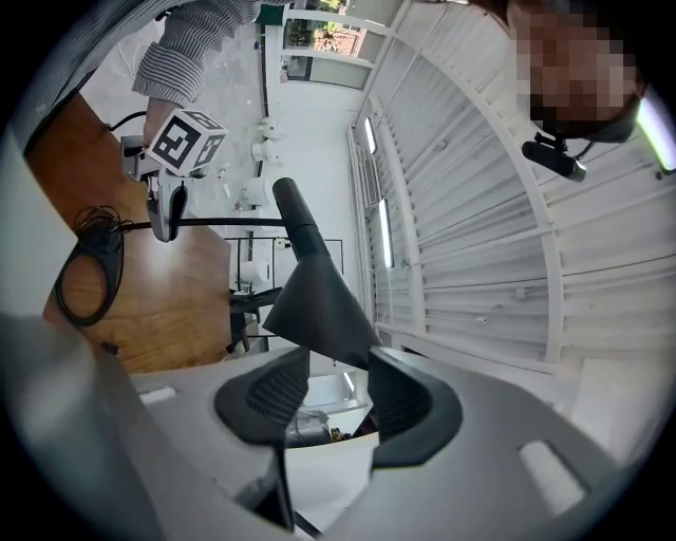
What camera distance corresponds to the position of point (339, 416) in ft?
8.466

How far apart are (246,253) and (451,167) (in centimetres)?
387.4

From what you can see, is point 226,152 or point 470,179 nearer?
point 470,179

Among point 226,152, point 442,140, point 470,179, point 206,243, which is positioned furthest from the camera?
point 226,152

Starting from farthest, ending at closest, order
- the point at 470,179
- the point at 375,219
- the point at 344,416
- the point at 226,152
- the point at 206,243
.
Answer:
the point at 375,219
the point at 344,416
the point at 226,152
the point at 470,179
the point at 206,243

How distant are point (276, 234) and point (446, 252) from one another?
128.57 inches

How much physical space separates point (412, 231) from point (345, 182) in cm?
251.0

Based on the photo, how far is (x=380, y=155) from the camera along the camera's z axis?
3.122 m

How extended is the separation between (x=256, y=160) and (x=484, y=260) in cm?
473.0

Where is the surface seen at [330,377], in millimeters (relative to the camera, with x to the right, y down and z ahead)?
(-231, 2679, 3510)

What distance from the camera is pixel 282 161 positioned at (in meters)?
3.540

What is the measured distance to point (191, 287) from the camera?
0.487 metres

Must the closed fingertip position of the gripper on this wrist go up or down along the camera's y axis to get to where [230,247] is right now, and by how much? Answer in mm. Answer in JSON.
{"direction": "up", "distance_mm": 190}

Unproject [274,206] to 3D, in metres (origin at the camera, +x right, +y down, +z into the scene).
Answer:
(-1.503, -1.459, 3.378)

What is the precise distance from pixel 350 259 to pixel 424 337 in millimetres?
2341

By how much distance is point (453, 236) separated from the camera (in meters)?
1.705

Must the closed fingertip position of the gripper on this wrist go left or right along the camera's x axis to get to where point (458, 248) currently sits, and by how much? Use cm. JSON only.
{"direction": "right", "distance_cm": 144.0}

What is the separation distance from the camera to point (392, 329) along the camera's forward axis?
258.8 centimetres

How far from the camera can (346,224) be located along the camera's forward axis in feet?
12.421

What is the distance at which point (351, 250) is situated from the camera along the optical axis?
3.757 metres

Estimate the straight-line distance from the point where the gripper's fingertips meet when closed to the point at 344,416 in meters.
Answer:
3.898

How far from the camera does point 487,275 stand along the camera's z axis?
1289 mm

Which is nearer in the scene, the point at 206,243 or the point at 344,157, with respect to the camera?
the point at 206,243

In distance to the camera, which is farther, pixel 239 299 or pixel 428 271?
pixel 428 271

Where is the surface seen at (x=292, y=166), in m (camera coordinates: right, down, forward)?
(-1.215, -2.660, 3.586)

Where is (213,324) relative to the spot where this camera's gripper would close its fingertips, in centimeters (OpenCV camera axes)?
(-60.3, 21.5, 52.8)

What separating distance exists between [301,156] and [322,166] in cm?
63.4
